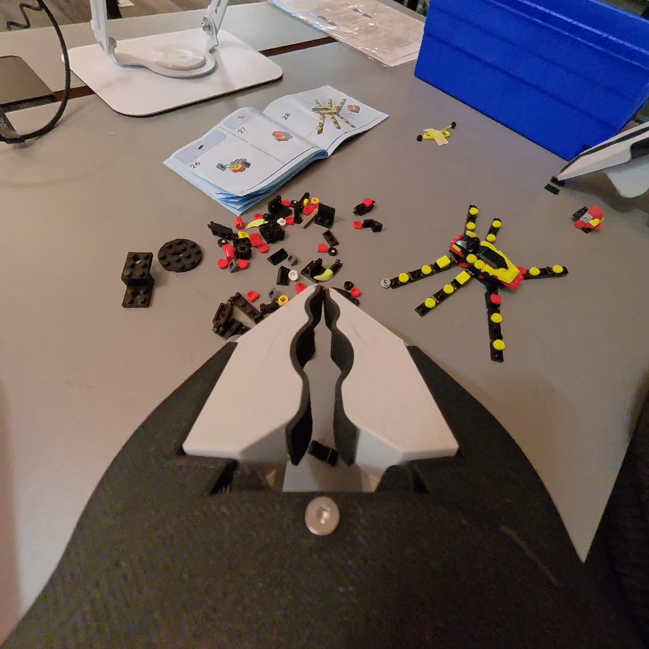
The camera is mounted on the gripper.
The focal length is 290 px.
> How far from the camera would you say the surface at (15, 234) is? Answer in m.
0.220 metres
> I want to know how far the surface at (267, 287) is from the camera. Answer in m.
0.227 metres
> For the log: distance between the surface at (97, 147) and the surface at (305, 404)? Answer in m.
0.350 metres
> Who's farther from the camera here, the surface at (97, 147) or the surface at (305, 404)?
the surface at (97, 147)
> Which is at a greater distance from the camera, the surface at (373, 51) or the surface at (268, 272)?
the surface at (373, 51)
> How far from the camera would you say the surface at (419, 85) is? Answer in m.
0.430 metres
> I want to know how far the surface at (267, 287) is from the surface at (268, 272). Answer in m.
0.015 metres
